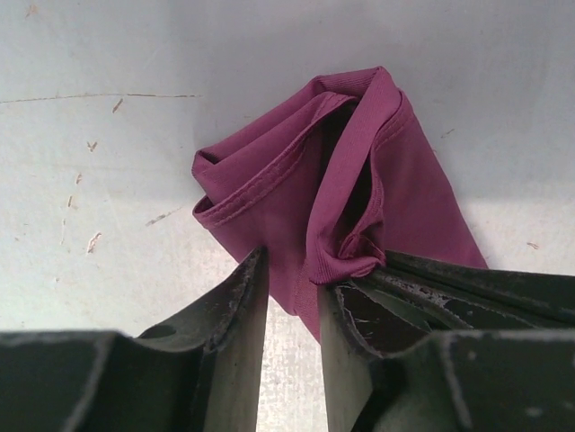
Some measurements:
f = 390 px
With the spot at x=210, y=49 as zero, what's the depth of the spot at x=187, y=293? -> 1.8 inches.
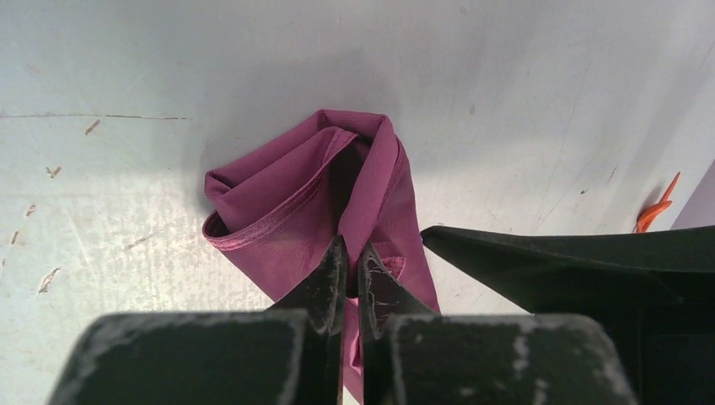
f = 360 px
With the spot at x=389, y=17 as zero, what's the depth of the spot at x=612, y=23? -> 3.4 inches.
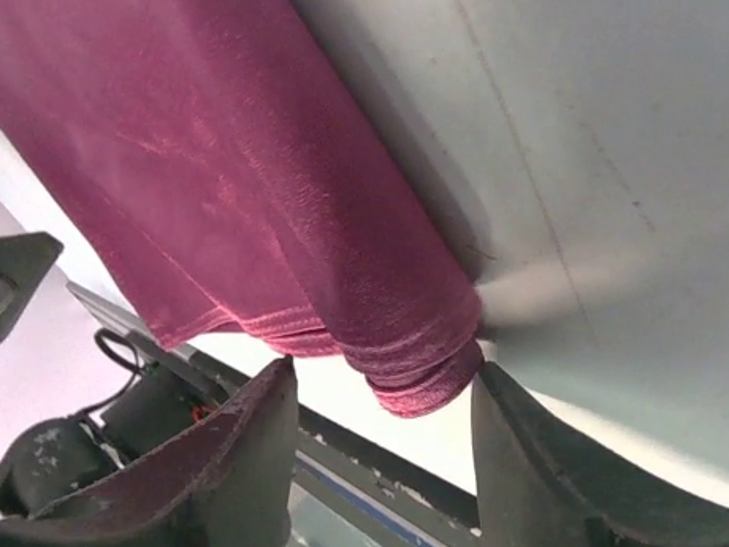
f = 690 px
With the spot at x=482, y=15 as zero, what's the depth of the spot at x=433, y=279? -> 1.5 inches.
